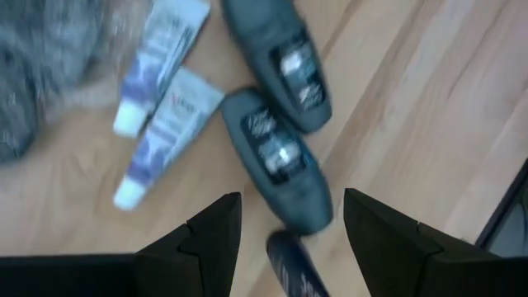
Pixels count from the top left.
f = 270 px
| the cap seen at <130, 192> physical width | 1.6cm. |
| depth reading for the cap seen at <130, 192> | 17.1cm. |
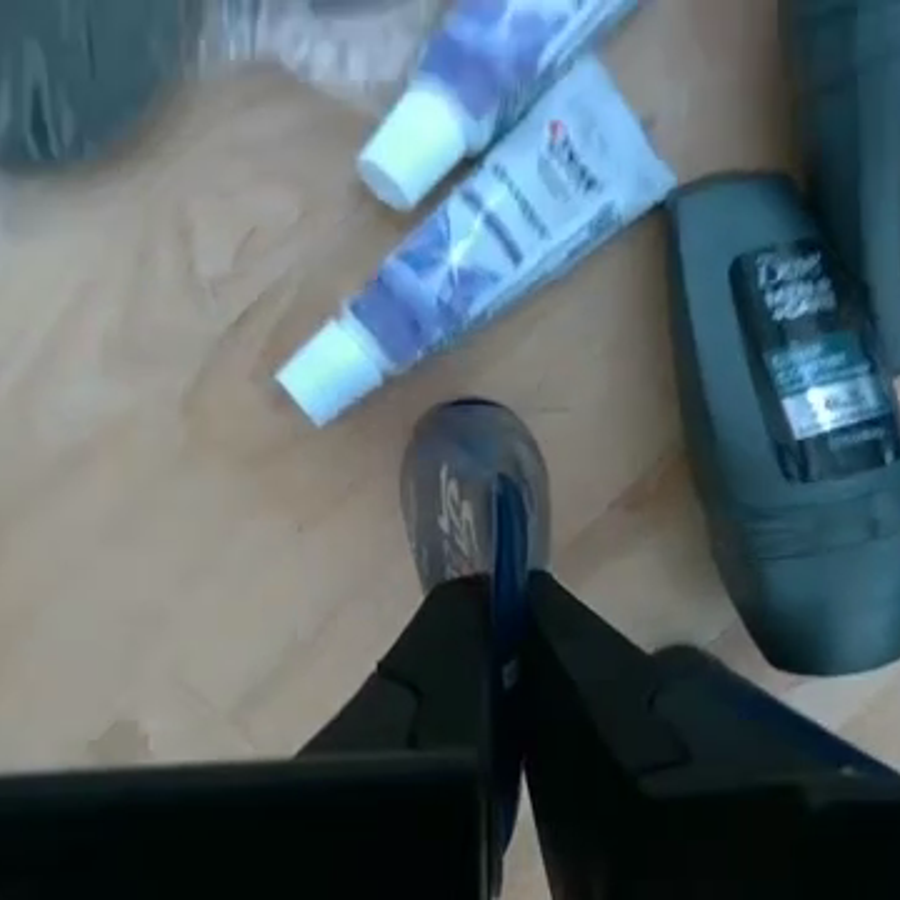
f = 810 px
| depth reading for the cap seen at <413, 151> | 16.0cm. |
